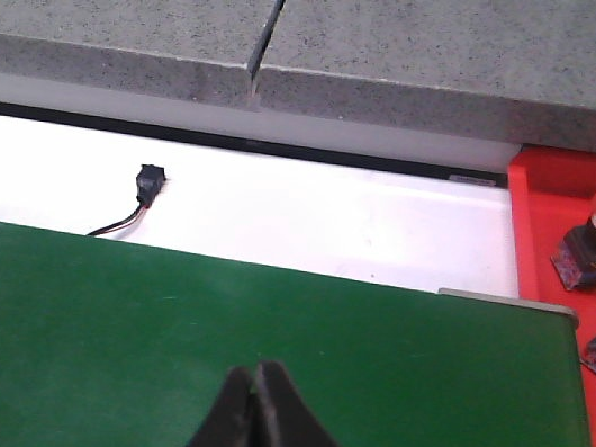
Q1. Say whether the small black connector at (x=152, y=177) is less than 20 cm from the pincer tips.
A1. Nope

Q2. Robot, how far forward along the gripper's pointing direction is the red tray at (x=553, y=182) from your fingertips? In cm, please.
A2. 35.1 cm

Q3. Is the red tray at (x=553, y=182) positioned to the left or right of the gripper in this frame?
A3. Right

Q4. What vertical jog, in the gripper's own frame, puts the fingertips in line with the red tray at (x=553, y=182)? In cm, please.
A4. 3.2 cm down

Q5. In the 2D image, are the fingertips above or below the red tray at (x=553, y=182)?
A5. Below

